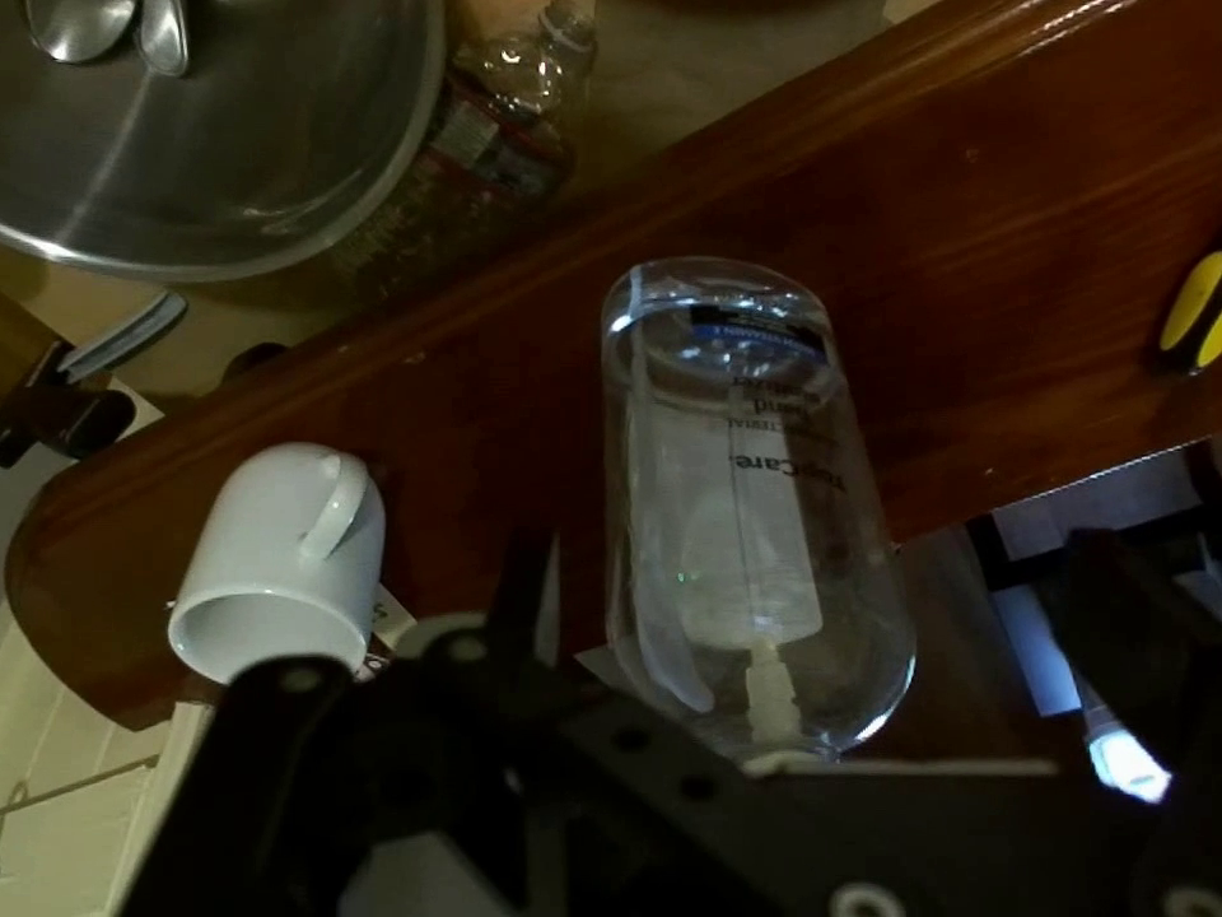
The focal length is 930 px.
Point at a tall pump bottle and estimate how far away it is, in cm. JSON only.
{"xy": [749, 484], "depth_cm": 29.1}
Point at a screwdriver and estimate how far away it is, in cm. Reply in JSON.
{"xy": [1218, 306], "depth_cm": 38.1}
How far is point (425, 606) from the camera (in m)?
0.542
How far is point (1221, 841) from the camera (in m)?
0.076
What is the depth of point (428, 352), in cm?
41.4
